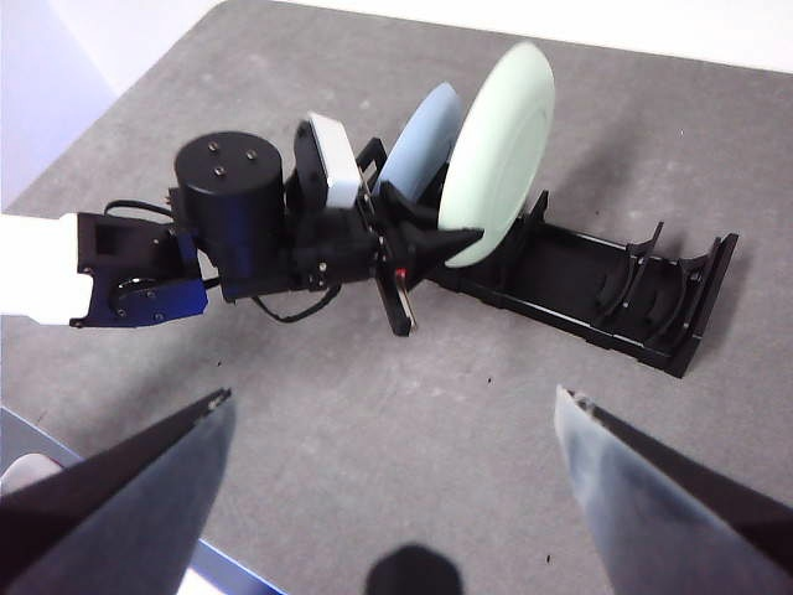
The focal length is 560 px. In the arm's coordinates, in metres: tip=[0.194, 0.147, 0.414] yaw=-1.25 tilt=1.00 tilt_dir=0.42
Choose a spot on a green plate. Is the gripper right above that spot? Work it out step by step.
Green plate: at (501, 148)
Spot straight below the gripper: below the picture
Error right in the picture ~ 0.046 m
Error up in the picture ~ 0.265 m
Picture right, in the arm's axes = (cos(yaw), sin(yaw)) = (cos(-1.25), sin(-1.25)) = (0.315, -0.949)
Picture up, in the arm's axes = (-sin(yaw), cos(yaw)) = (0.949, 0.315)
Move = error right * picture right + error up * picture up = 0.046 * (0.315, -0.949) + 0.265 * (0.949, 0.315) = (0.266, 0.040) m
New position = tip + move = (0.194, 0.147) + (0.266, 0.040) = (0.460, 0.187) m
Distance to move = sqrt(0.266**2 + 0.040**2) = 0.269 m
Lined up (within 0.02 m)? 0.269 >= 0.02, so no
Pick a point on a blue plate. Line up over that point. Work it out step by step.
Blue plate: at (423, 143)
Spot straight below the gripper: below the picture
Error right in the picture ~ -0.016 m
Error up in the picture ~ 0.344 m
Picture right, in the arm's axes = (cos(yaw), sin(yaw)) = (cos(-1.25), sin(-1.25)) = (0.315, -0.949)
Picture up, in the arm's axes = (-sin(yaw), cos(yaw)) = (0.949, 0.315)
Move = error right * picture right + error up * picture up = -0.016 * (0.315, -0.949) + 0.344 * (0.949, 0.315) = (0.321, 0.124) m
New position = tip + move = (0.194, 0.147) + (0.321, 0.124) = (0.515, 0.271) m
Distance to move = sqrt(0.321**2 + 0.124**2) = 0.344 m
Lined up before moving (within 0.02 m)? 0.344 >= 0.02, so no
